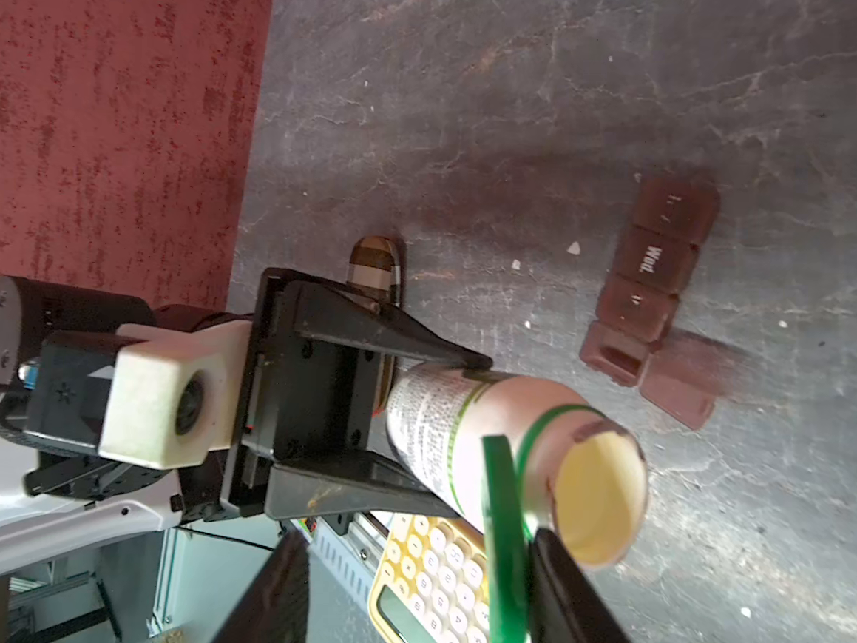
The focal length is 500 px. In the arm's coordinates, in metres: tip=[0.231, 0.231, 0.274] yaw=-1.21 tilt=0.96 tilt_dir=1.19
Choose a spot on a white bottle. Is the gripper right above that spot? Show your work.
White bottle: pixel (577, 455)
Going straight down, the gripper lands at: (535, 508)
Error right in the image: about 0.008 m
Error up in the image: about 0.012 m
Image right, in the arm's axes = (cos(yaw), sin(yaw)) = (cos(-1.21), sin(-1.21)) = (0.353, -0.936)
Image up, in the arm's axes = (-sin(yaw), cos(yaw)) = (0.936, 0.353)
Move = error right * image right + error up * image up = 0.008 * (0.353, -0.936) + 0.012 * (0.936, 0.353) = (0.014, -0.003) m
Target = tip + move = (0.231, 0.231) + (0.014, -0.003) = (0.245, 0.228) m
Distance to move = sqrt(0.014^2 + (-0.003)^2) = 0.014 m
Lined up (within 0.02 m)? 0.014 < 0.02, so yes
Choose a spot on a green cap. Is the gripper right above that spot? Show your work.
Green cap: pixel (503, 536)
Going straight down, the gripper lands at: (535, 508)
Error right in the image: about 0.014 m, ignoring height (the point only appears left of the landing spot because of the viewpoint)
Error up in the image: about 0.005 m, ignoring height (the point only appears below the landing spot because of the viewpoint)
Image right, in the arm's axes = (cos(yaw), sin(yaw)) = (cos(-1.21), sin(-1.21)) = (0.353, -0.936)
Image up, in the arm's axes = (-sin(yaw), cos(yaw)) = (0.936, 0.353)
Move = error right * image right + error up * image up = 0.014 * (0.353, -0.936) + 0.005 * (0.936, 0.353) = (0.010, -0.011) m
Target = tip + move = (0.231, 0.231) + (0.010, -0.011) = (0.241, 0.220) m
Distance to move = sqrt(0.010^2 + (-0.011)^2) = 0.015 m
Lined up (within 0.02 m)? 0.015 < 0.02, so yes
